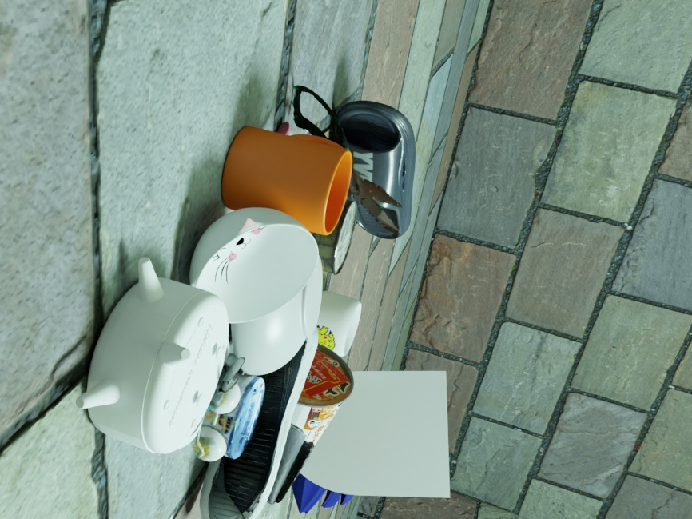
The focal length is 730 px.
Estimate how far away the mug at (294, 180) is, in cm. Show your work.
Edges: (225, 158), (348, 193)
Actual size ≈ 11.7 cm
Apparent size = √((348 - 225)² + (193 - 158)²) = 128 px
Depth = focal length · actual size / apparent size = 730 · 11.7 / 128 = 66.7 cm
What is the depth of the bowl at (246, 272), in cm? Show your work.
Edges: (312, 235), (229, 321)
Actual size ≈ 10.4 cm
Apparent size = √((312 - 229)² + (321 - 235)²) = 120 px
Depth = focal length · actual size / apparent size = 730 · 10.4 / 120 = 63.3 cm
